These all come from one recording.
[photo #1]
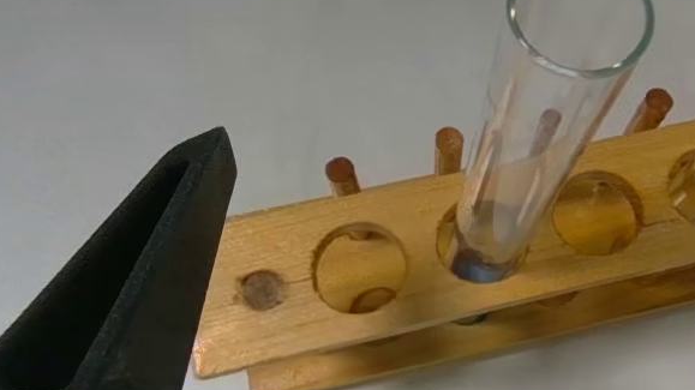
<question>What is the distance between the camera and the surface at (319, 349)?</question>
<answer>18.2 cm</answer>
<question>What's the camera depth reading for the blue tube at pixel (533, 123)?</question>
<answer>11.4 cm</answer>
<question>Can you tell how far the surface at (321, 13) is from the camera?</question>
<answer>31.5 cm</answer>
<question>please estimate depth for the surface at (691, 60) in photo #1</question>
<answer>28.8 cm</answer>
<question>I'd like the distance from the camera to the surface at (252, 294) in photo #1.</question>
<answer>18.7 cm</answer>
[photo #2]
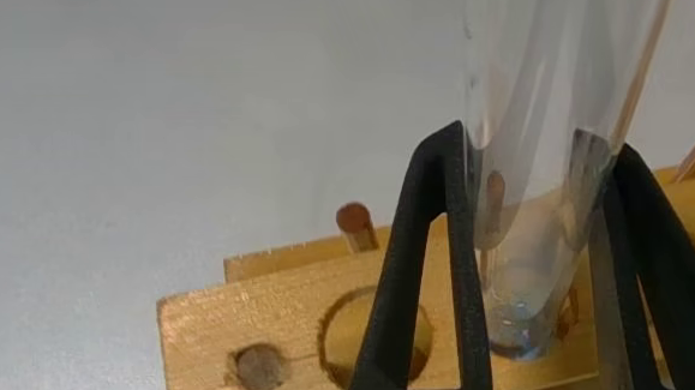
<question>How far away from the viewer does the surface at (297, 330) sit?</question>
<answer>15.7 cm</answer>
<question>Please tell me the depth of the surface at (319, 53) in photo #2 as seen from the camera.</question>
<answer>28.1 cm</answer>
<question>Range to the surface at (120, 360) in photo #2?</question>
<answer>25.2 cm</answer>
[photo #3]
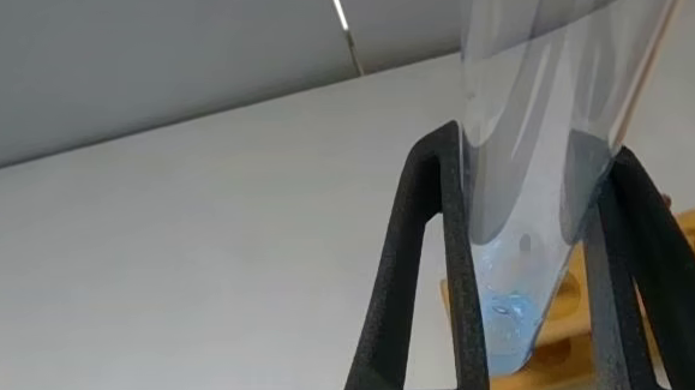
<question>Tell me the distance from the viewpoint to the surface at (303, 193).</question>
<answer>45.8 cm</answer>
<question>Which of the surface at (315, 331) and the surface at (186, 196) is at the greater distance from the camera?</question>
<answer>The surface at (186, 196)</answer>
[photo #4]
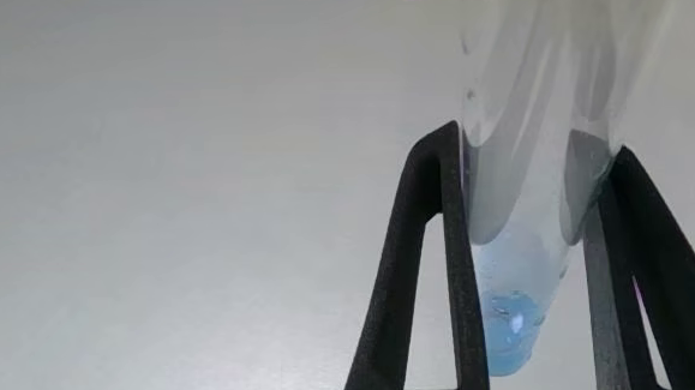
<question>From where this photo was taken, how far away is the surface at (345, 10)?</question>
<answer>41.1 cm</answer>
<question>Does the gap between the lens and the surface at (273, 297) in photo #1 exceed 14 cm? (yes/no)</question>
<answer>Yes</answer>
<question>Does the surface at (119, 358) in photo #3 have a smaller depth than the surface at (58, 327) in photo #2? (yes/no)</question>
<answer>No</answer>
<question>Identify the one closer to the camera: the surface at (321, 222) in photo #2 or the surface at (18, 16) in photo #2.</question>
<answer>The surface at (321, 222) in photo #2</answer>
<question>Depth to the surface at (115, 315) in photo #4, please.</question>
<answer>38.9 cm</answer>
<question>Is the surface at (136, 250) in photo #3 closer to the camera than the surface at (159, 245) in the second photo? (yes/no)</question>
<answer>No</answer>
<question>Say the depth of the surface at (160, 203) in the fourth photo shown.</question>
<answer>40.4 cm</answer>
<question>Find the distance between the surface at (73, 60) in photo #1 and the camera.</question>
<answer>32.0 cm</answer>
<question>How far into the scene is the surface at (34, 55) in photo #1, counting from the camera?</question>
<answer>32.2 cm</answer>
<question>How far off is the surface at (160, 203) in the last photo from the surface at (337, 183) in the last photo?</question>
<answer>9.3 cm</answer>
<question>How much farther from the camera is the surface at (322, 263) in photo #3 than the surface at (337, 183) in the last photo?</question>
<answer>5.8 cm</answer>
